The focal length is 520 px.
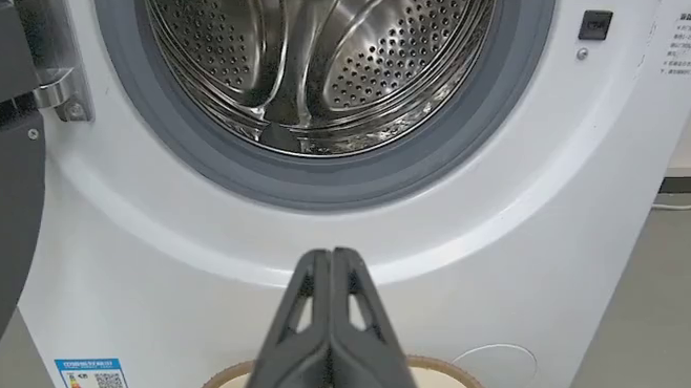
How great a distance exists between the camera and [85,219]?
0.439 meters

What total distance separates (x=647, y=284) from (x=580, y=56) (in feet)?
2.036

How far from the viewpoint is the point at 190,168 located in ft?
1.467

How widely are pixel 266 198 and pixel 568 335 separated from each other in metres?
0.368

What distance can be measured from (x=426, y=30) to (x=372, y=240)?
0.394 metres

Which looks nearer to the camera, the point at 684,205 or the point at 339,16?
the point at 339,16

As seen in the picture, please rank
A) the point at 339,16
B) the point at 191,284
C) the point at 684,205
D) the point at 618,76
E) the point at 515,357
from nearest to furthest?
the point at 618,76 < the point at 191,284 < the point at 515,357 < the point at 339,16 < the point at 684,205

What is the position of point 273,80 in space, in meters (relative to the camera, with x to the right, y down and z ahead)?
(-0.113, -0.170, 0.790)

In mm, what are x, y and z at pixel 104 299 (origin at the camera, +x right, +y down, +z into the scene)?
(-236, 103, 486)

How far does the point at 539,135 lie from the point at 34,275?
47.6 centimetres

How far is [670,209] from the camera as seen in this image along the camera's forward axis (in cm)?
107.6

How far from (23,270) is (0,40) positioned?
164 millimetres

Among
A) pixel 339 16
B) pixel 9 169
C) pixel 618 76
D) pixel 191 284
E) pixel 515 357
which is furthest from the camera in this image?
pixel 339 16

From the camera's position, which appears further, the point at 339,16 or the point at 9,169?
the point at 339,16

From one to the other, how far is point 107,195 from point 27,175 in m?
0.088

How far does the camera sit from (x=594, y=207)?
0.469 meters

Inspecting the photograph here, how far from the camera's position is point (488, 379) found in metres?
0.589

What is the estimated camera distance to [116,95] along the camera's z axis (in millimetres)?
410

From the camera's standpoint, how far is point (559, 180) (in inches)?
18.02

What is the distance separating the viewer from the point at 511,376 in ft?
1.939

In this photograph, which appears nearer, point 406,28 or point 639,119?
point 639,119

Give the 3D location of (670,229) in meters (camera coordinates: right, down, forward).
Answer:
(0.643, 0.071, 1.012)

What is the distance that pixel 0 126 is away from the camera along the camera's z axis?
1.108ft
